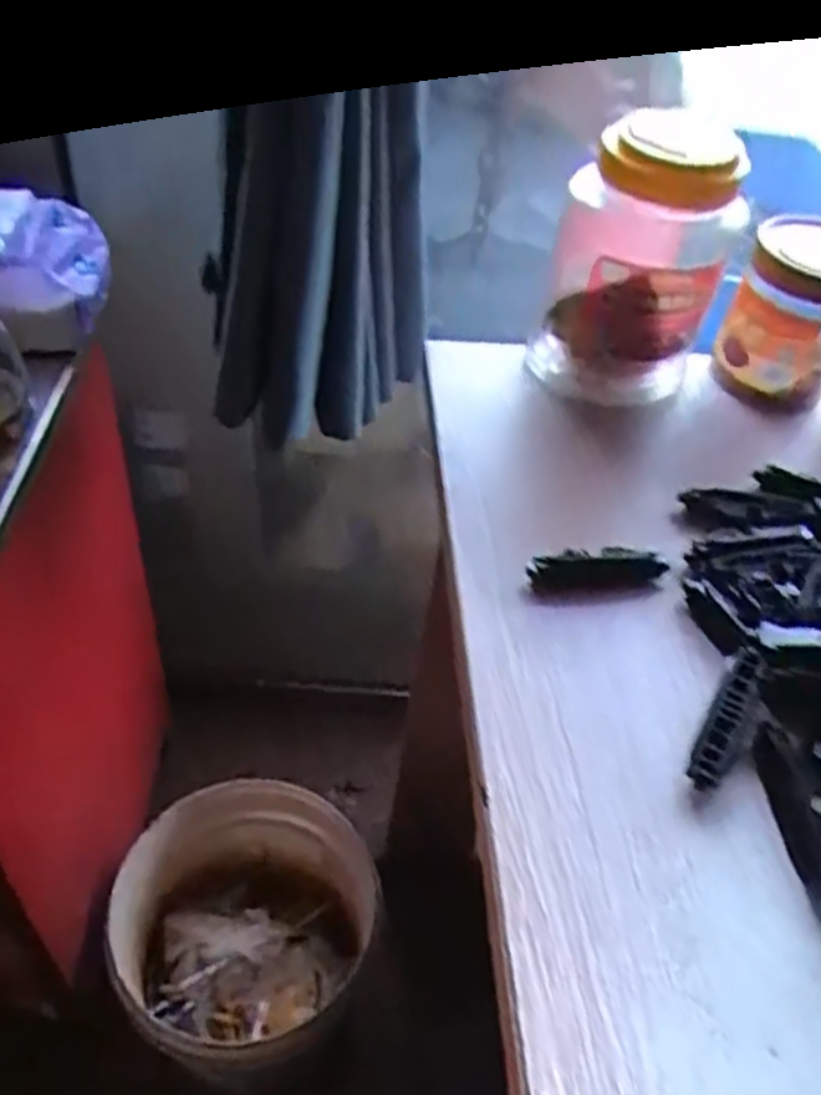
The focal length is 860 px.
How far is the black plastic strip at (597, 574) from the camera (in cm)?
48.0
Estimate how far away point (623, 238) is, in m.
0.528
